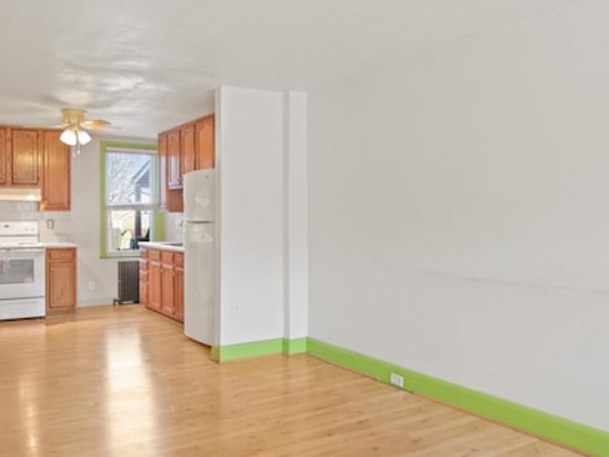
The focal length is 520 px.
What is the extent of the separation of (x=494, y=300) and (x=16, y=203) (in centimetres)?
628

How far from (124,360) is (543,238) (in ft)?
11.8

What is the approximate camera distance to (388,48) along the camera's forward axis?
377 centimetres

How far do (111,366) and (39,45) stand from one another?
2.72 metres

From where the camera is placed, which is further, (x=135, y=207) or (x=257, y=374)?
(x=135, y=207)

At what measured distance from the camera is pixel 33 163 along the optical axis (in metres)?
6.81

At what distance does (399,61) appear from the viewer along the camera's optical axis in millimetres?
4070

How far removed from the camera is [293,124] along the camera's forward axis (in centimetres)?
503

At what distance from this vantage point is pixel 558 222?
3173mm

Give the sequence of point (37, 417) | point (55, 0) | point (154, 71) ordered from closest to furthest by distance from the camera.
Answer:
point (55, 0), point (37, 417), point (154, 71)

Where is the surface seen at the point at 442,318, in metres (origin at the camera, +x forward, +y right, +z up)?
(3.84, 0.97, -0.64)

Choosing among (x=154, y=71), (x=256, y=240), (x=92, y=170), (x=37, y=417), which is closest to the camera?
(x=37, y=417)

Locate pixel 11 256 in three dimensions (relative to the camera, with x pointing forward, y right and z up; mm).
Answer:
(6281, -3681, -354)

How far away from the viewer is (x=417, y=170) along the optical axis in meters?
4.00

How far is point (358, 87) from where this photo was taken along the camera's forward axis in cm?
451

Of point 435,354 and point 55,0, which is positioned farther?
point 435,354

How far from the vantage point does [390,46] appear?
147 inches

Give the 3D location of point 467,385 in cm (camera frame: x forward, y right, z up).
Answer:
(369, 110, -106)

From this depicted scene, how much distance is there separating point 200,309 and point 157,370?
0.92 meters

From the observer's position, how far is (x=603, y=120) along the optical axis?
116 inches

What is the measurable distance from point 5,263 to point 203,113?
317cm

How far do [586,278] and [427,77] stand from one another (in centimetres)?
175

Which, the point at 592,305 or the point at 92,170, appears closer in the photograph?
the point at 592,305
